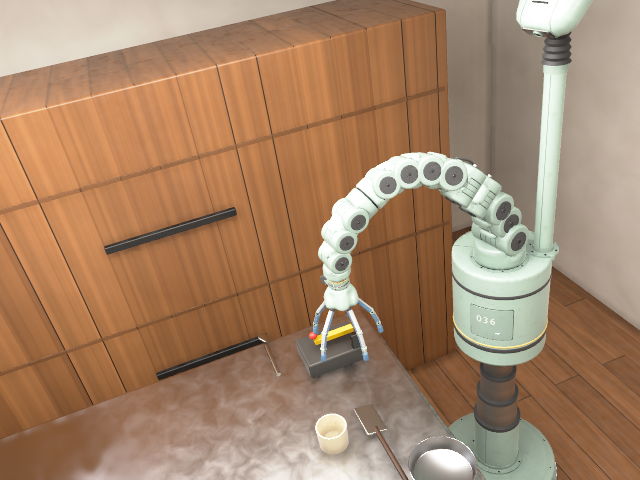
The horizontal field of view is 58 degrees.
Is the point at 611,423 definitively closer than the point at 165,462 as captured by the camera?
No

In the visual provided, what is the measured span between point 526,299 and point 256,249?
1107 mm

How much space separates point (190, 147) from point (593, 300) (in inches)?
95.87

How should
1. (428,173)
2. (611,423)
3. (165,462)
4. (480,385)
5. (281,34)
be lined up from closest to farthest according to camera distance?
(428,173) → (165,462) → (480,385) → (281,34) → (611,423)

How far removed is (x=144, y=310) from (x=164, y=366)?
306 mm

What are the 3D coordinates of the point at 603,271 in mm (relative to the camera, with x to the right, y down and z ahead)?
(1543, 171, 3167)

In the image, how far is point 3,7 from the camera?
100.10 inches

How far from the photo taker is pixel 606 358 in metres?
2.92

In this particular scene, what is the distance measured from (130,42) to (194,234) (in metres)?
1.16

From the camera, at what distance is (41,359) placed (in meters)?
2.25

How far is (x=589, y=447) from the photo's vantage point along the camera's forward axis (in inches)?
98.98

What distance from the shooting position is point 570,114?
3032mm

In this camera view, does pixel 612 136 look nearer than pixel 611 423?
No

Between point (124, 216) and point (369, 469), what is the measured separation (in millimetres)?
1215

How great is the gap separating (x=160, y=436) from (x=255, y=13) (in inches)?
81.84

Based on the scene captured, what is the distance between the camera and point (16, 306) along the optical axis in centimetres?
212.1

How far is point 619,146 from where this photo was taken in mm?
2784

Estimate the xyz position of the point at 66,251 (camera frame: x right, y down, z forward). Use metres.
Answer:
(-0.911, 0.041, 2.091)

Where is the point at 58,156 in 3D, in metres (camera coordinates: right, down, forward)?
(-0.867, -0.277, 1.930)

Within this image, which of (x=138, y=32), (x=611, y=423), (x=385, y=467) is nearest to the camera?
(x=385, y=467)

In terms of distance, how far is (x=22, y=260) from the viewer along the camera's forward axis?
6.724ft

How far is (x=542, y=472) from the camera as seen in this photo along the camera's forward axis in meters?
2.15

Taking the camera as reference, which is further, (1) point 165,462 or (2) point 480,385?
(2) point 480,385
